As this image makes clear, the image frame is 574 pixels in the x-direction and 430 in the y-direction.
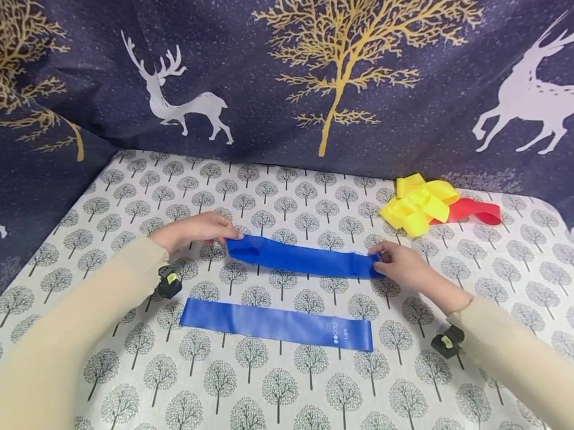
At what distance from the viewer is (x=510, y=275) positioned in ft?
1.725

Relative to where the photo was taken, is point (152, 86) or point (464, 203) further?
point (464, 203)

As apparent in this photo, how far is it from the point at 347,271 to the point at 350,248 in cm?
5.4

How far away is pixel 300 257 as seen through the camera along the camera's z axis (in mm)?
520

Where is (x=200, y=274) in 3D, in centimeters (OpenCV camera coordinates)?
(-15.3, 11.7, 48.6)

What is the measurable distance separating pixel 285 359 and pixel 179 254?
270mm

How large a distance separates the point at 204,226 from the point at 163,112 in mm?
256

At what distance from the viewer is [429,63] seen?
401mm

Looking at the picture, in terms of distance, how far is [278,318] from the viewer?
0.450 metres

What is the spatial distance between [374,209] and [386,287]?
0.610 ft

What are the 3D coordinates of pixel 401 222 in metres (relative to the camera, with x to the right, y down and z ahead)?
(0.217, 0.017, 0.556)

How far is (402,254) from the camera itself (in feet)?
1.507

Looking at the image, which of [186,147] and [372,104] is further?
[186,147]

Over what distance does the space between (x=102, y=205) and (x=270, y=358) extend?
1.541 ft

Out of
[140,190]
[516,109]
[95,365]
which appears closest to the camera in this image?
[95,365]

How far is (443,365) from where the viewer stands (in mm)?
430

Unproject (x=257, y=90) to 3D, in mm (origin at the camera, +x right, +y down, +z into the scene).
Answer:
(-51, -237, 478)

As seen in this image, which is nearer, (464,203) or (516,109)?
(516,109)

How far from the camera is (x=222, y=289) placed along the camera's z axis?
1.551ft

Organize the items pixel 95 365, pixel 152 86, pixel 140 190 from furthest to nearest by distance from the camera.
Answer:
pixel 140 190
pixel 152 86
pixel 95 365

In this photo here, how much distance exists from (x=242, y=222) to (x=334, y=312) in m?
0.251

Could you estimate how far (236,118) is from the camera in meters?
0.535

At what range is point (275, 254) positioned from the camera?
517mm
